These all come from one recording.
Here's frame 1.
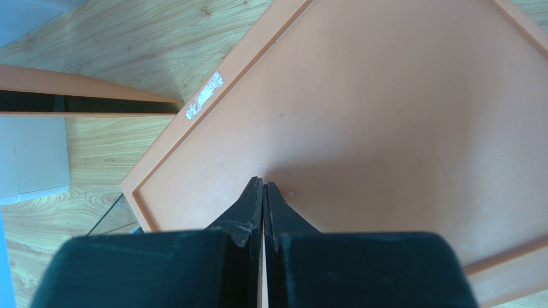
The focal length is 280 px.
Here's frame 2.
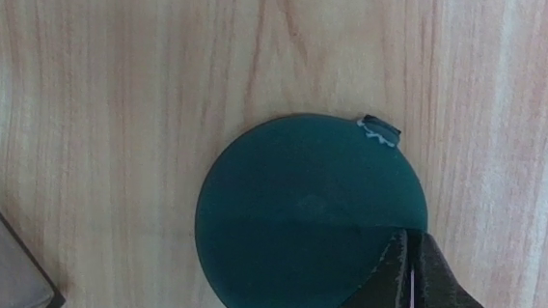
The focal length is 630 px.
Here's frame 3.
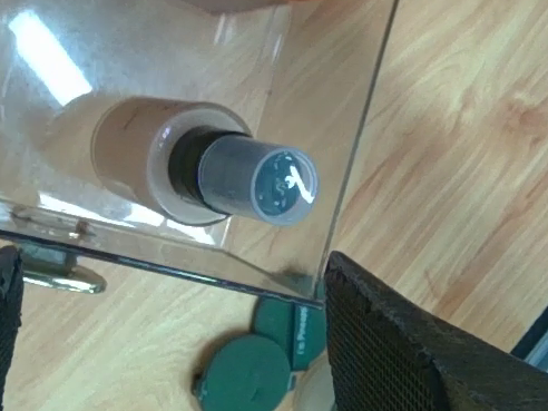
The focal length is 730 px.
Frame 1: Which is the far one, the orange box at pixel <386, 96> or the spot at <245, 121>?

spot at <245, 121>

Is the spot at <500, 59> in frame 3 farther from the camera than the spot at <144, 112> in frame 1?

Yes.

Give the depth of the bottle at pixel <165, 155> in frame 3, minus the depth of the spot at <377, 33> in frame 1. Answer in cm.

8.1

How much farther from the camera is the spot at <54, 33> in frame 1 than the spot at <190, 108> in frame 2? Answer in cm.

33.5

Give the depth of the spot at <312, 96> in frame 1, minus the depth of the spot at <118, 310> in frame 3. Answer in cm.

-20.5

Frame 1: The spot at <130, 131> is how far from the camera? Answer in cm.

41.8

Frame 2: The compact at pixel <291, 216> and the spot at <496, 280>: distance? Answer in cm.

5.4

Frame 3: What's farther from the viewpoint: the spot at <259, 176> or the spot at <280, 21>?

spot at <280, 21>

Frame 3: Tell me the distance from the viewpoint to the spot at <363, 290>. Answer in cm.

12.3

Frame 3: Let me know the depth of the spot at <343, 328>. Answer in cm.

13.3

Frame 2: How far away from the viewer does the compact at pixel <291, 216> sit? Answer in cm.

14.5

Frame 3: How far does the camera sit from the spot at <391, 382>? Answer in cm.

10.5

